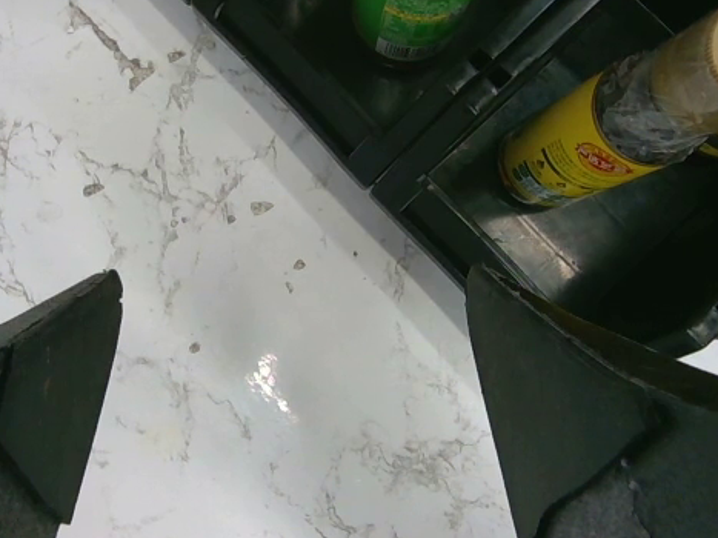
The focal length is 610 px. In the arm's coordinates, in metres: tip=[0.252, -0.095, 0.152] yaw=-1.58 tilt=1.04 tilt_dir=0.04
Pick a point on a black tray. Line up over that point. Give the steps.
Black tray: pixel (663, 257)
Going straight down, the gripper lands at: (320, 296)
Gap right in the picture ~ 0.155 m
Gap up in the picture ~ 0.015 m
Picture right, in the arm's axes = (cos(yaw), sin(yaw)) = (cos(-1.58), sin(-1.58)) = (-0.009, -1.000)
Picture up, in the arm's axes = (-sin(yaw), cos(yaw)) = (1.000, -0.009)
Move = gap right * picture right + gap up * picture up = 0.155 * (-0.009, -1.000) + 0.015 * (1.000, -0.009) = (0.014, -0.155) m
New position = tip + move = (0.252, -0.095) + (0.014, -0.155) = (0.266, -0.250) m
Distance to move = sqrt(0.014**2 + (-0.155)**2) = 0.156 m
Lined up before the move (within 0.02 m)? 0.156 >= 0.02, so no
